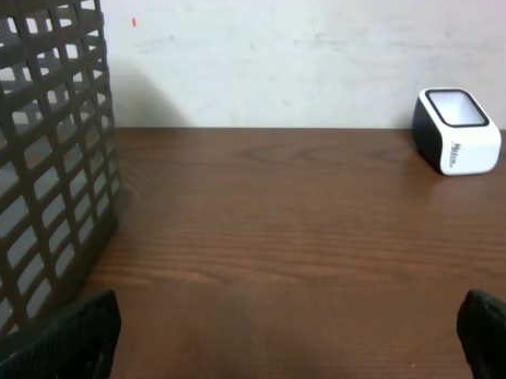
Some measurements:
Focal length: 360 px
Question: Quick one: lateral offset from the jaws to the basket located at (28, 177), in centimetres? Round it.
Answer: left 16cm

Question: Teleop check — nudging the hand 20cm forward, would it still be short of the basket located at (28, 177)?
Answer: no

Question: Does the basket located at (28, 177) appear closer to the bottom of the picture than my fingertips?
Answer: no

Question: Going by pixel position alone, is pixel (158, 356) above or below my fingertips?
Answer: below

